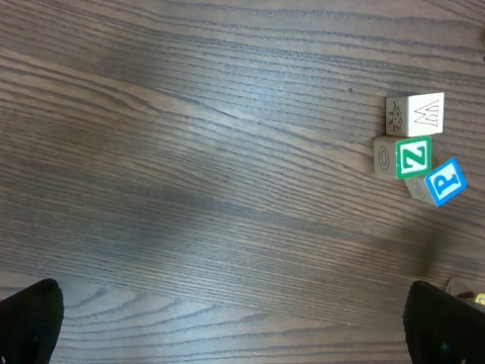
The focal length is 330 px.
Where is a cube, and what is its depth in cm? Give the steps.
Position in the image: (414, 111)
Edges: (415, 95), (415, 135)
Size in the image = 135 - 95 = 40 px
True size ~ 3.0 cm
Depth = focal length * true size / size in the image = 330 * 3.0 / 40 = 24.8 cm
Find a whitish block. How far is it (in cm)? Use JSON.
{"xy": [437, 187], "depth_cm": 25.9}
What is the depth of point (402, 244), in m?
0.30
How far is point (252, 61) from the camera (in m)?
0.25
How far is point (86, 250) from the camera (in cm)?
25.6
